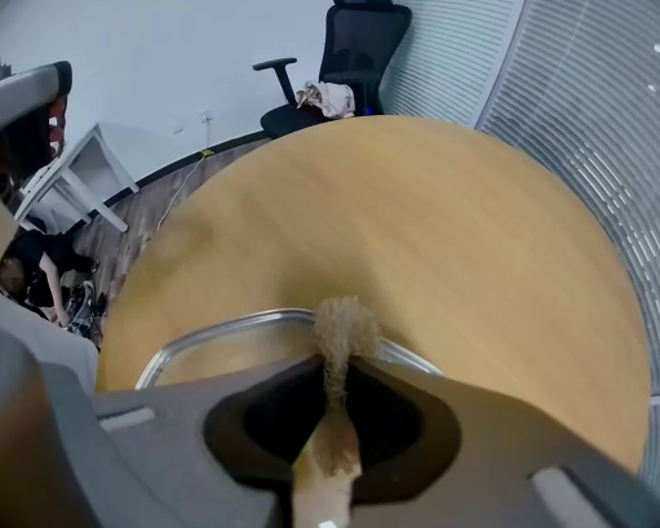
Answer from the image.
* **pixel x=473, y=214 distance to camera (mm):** 206
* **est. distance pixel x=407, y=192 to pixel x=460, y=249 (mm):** 92
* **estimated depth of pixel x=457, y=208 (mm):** 210
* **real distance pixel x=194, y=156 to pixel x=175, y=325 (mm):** 1958
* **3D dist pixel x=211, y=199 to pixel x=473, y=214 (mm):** 330
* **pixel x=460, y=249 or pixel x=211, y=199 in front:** pixel x=460, y=249
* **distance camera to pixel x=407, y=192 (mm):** 220
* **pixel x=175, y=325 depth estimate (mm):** 151
